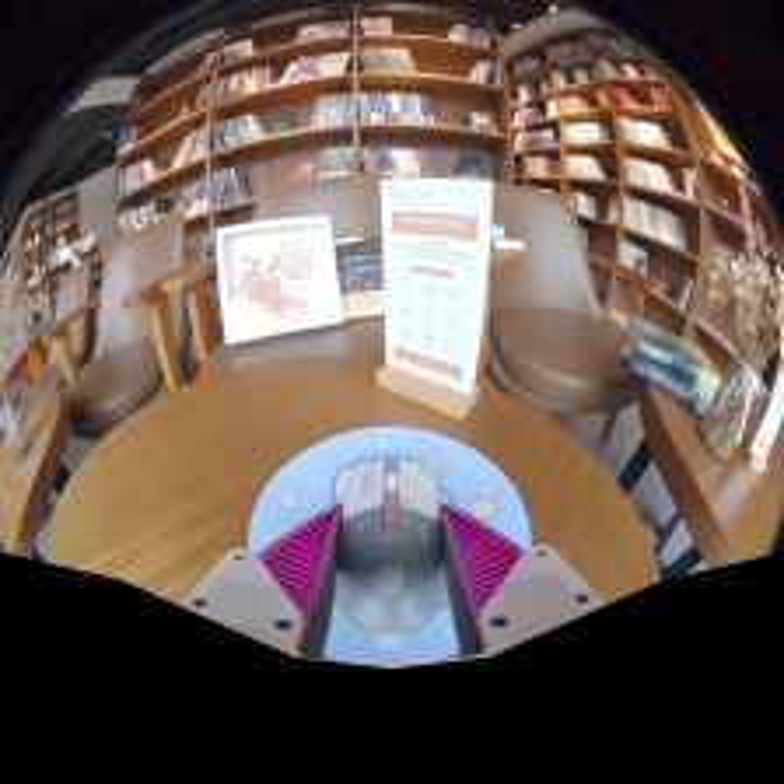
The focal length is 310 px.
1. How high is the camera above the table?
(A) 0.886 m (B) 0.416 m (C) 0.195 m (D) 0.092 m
C
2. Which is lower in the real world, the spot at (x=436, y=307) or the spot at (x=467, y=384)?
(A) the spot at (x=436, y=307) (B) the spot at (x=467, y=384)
B
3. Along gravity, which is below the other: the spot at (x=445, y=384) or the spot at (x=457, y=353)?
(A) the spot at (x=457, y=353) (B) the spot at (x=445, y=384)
B
